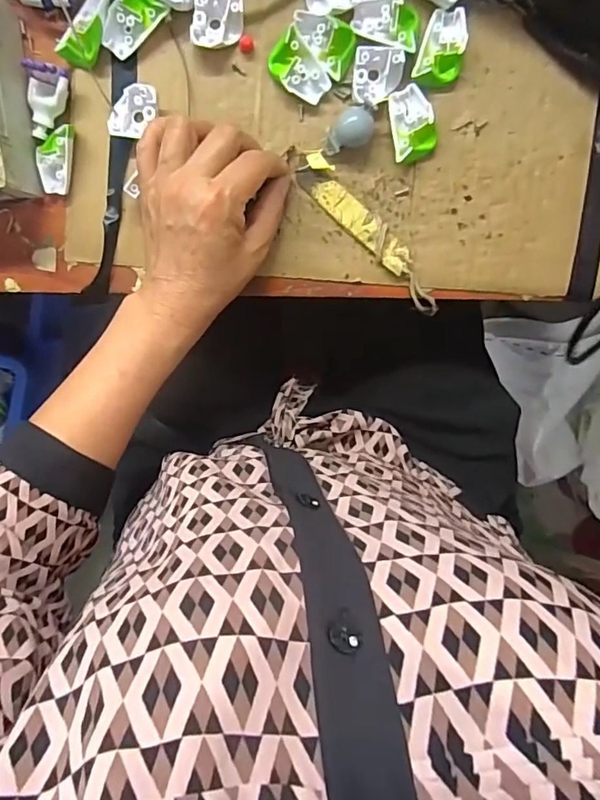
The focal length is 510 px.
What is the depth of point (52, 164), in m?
0.34
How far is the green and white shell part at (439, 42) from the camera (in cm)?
32.2
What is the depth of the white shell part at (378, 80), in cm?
32.6
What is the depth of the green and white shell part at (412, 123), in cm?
33.1
